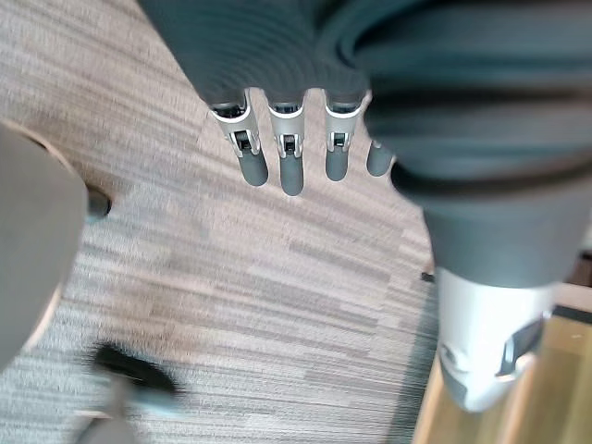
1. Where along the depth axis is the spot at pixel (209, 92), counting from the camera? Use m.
0.10 m.
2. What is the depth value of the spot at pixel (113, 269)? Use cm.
49 cm.
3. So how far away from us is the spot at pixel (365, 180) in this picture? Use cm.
68 cm.
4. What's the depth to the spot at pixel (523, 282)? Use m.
0.07 m.
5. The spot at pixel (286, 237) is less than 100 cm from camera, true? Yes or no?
Yes.
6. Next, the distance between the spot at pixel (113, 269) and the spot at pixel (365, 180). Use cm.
56 cm.
